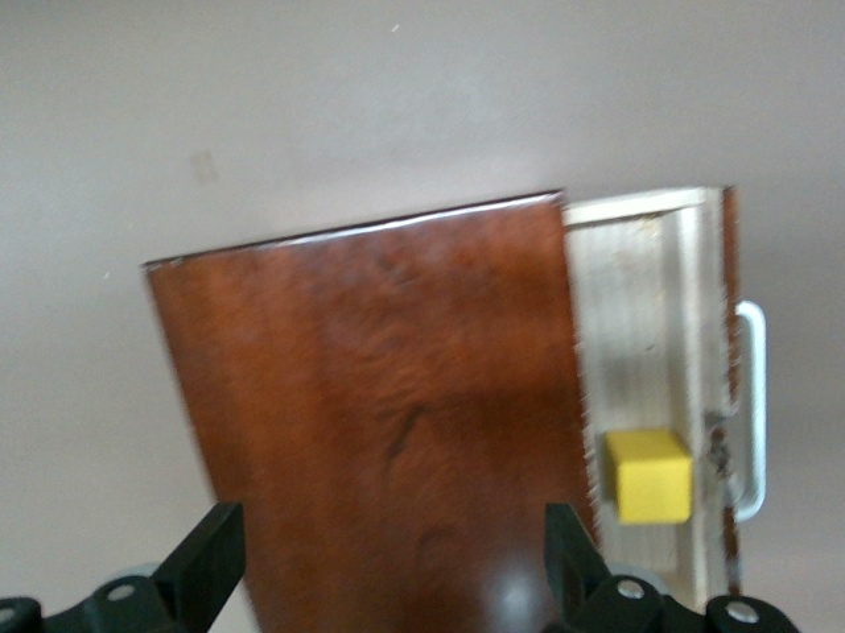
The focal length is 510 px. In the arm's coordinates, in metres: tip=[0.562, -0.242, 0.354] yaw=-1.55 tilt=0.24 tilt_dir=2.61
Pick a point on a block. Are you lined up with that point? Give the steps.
Block: at (648, 475)
Where the gripper would land: (440, 355)
Offset right in the picture ≈ 0.139 m
Offset up in the picture ≈ -0.098 m
Picture right, in the arm's axes = (cos(yaw), sin(yaw)) = (cos(-1.55), sin(-1.55)) = (0.021, -1.000)
Picture up, in the arm's axes = (-sin(yaw), cos(yaw)) = (1.000, 0.021)
Move = offset right × picture right + offset up × picture up = 0.139 × (0.021, -1.000) + (-0.098) × (1.000, 0.021) = (-0.095, -0.141) m
Goal = tip + move = (0.562, -0.242) + (-0.095, -0.141) = (0.467, -0.383) m
Length of the move = √((-0.095)² + (-0.141)²) = 0.170 m
Lined up (within 0.02 m)? 0.170 ≥ 0.02, so no
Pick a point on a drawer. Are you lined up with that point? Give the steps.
Drawer: at (646, 302)
Where the gripper would land: (440, 355)
Offset right in the picture ≈ 0.142 m
Offset up in the picture ≈ 0.010 m
Picture right, in the arm's axes = (cos(yaw), sin(yaw)) = (cos(-1.55), sin(-1.55)) = (0.021, -1.000)
Picture up, in the arm's axes = (-sin(yaw), cos(yaw)) = (1.000, 0.021)
Move = offset right × picture right + offset up × picture up = 0.142 × (0.021, -1.000) + 0.010 × (1.000, 0.021) = (0.013, -0.142) m
Goal = tip + move = (0.562, -0.242) + (0.013, -0.142) = (0.575, -0.384) m
Length of the move = √(0.013² + (-0.142)²) = 0.143 m
Lined up (within 0.02 m)? 0.143 ≥ 0.02, so no
